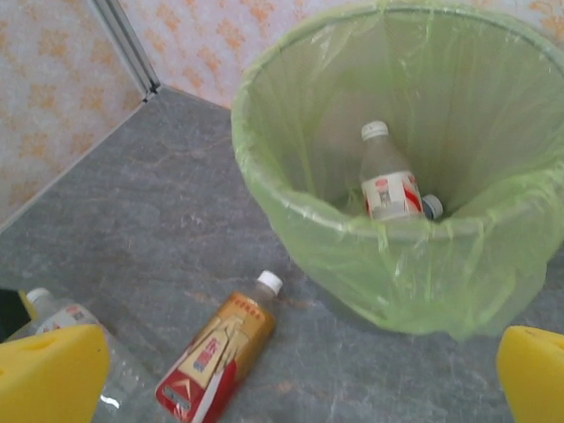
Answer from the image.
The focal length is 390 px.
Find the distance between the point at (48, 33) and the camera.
68.2 cm
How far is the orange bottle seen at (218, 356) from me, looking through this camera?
43.1 cm
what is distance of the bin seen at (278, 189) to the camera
26.5 cm
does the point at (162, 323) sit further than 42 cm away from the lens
yes
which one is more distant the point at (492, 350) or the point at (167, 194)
the point at (167, 194)
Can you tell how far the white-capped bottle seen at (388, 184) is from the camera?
43.8 cm
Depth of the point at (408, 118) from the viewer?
44.4 cm
